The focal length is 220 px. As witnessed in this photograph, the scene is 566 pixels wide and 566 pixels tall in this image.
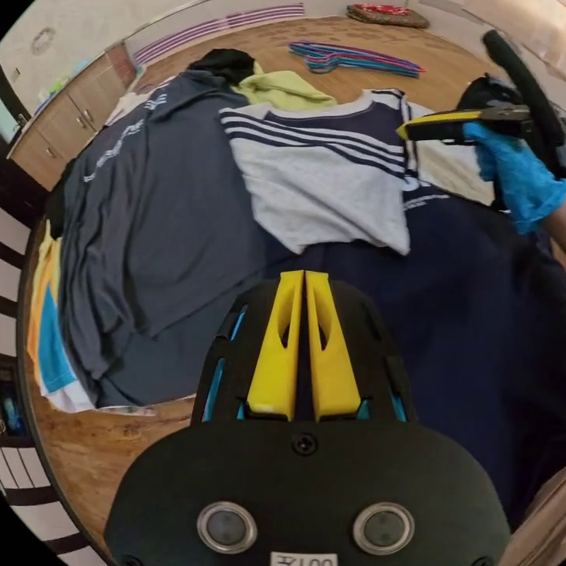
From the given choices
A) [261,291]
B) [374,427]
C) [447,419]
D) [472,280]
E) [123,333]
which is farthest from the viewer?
[123,333]

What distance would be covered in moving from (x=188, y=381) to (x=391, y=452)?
0.238 m

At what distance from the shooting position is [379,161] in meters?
0.255

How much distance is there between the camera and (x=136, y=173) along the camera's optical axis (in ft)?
0.873

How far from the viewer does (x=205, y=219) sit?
0.243 m

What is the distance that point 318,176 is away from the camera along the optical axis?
23.7 cm

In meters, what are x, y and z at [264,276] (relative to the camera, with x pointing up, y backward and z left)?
(0.007, -0.230, 0.020)

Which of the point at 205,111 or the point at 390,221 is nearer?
the point at 390,221

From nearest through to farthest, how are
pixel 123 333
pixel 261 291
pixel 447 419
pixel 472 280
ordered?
pixel 261 291, pixel 447 419, pixel 472 280, pixel 123 333

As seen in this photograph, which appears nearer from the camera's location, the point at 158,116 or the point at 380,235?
the point at 380,235

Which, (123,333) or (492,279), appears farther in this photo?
(123,333)

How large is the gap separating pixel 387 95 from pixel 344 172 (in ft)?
0.992

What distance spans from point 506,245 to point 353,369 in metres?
0.300

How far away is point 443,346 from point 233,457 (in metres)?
0.221

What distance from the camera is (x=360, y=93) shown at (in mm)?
356

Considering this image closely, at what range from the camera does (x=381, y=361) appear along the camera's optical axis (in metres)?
0.071

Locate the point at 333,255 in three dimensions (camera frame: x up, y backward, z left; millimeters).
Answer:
(29, -225, -53)

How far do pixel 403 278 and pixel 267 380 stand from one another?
7.56 inches

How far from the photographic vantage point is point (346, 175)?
0.241m

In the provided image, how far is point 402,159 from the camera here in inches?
10.10

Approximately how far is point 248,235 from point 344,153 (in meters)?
0.166

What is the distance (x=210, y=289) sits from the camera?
0.232m

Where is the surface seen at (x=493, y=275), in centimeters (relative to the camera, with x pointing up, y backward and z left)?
(0.6, -18.1, -24.7)
